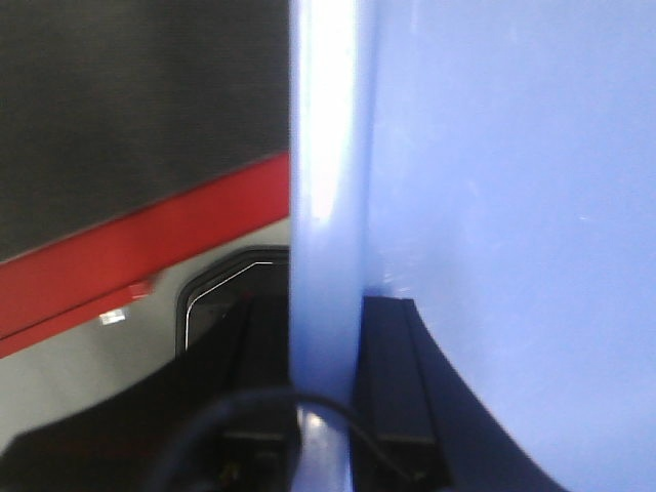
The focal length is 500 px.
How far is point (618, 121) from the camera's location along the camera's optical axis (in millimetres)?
142

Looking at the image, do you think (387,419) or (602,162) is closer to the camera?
(387,419)

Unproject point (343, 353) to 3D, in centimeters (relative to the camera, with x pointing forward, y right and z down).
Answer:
(9.7, 0.5, 2.5)

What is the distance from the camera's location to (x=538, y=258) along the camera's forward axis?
151mm

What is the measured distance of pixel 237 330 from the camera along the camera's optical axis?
0.099 metres

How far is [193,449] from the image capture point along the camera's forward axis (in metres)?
0.067

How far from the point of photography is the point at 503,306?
15.4 centimetres

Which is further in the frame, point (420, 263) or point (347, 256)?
point (420, 263)

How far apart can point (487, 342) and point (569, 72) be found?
8.2cm

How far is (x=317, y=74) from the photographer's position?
8.6 cm

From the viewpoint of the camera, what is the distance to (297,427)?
81 mm

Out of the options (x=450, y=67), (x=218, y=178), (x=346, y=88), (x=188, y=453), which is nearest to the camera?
(x=188, y=453)

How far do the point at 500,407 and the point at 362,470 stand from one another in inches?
3.91

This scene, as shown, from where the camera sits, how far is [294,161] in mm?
93

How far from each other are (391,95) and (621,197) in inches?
3.00

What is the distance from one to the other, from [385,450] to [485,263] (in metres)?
0.089

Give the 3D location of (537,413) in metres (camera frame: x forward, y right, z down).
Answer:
(0.167, 0.073, 0.063)
